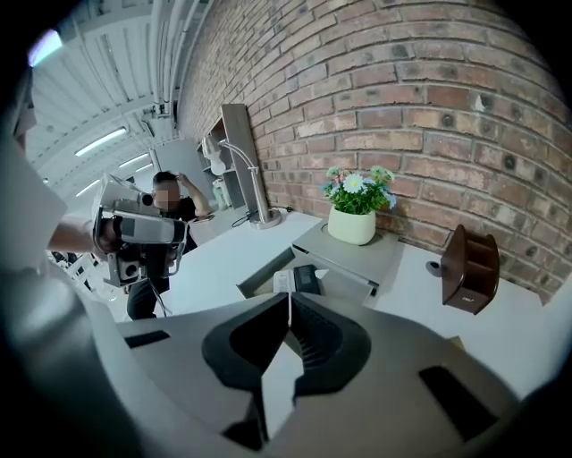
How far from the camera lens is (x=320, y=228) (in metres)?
0.413

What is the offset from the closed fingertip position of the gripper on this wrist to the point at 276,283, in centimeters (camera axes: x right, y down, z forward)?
(-2.2, 7.4, 18.8)

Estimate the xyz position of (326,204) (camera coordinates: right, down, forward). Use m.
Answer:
(0.146, -0.091, 0.516)

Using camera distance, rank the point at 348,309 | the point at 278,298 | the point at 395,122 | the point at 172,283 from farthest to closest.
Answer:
the point at 172,283 → the point at 395,122 → the point at 278,298 → the point at 348,309

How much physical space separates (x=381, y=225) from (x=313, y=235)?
22.9 cm

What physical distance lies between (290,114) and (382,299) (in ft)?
2.084

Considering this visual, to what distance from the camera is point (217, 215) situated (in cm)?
90.0

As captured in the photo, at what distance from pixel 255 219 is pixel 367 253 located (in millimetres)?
474

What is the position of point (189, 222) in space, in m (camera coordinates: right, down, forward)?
(-0.766, -0.041, 0.905)

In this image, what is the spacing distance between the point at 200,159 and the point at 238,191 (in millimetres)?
748

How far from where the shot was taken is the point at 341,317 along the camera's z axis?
0.066m

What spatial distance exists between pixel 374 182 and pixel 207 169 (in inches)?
54.79

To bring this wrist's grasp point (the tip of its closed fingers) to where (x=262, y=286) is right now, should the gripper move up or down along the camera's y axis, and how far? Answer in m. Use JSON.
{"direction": "down", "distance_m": 0.093}

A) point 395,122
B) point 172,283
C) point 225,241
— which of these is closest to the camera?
point 395,122

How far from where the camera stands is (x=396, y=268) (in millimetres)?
284

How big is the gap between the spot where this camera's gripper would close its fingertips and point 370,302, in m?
0.238

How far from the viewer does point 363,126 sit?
0.955ft

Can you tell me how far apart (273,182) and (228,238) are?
0.369 metres

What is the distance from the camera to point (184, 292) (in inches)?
12.61

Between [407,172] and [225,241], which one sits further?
[225,241]

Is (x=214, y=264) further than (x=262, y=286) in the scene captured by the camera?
Yes

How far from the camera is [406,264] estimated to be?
285mm

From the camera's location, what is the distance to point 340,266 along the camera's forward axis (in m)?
0.278

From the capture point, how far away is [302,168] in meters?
0.520

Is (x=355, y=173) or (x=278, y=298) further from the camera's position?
(x=355, y=173)

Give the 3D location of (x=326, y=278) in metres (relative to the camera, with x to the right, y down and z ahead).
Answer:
(0.088, 0.121, 0.303)

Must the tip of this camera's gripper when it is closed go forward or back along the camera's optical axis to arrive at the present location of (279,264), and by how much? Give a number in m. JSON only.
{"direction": "forward", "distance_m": 0.250}
